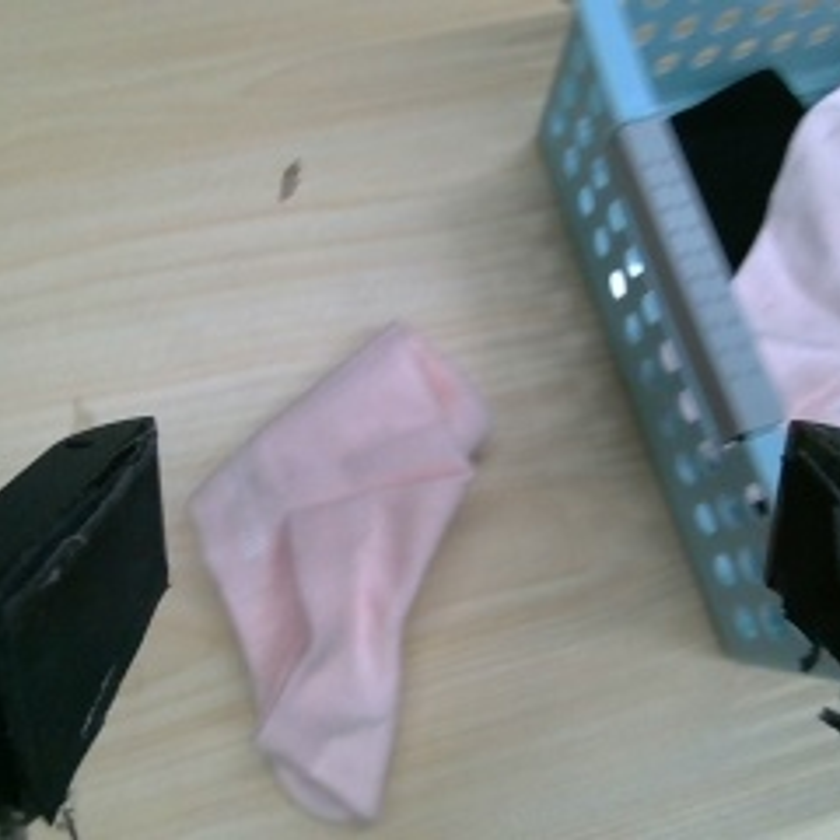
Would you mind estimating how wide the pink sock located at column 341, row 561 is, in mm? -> Approximately 70 millimeters.
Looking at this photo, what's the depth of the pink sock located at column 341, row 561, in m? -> 0.231 meters, roughly.
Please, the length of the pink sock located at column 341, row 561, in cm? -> Somewhere around 12.7 centimeters.
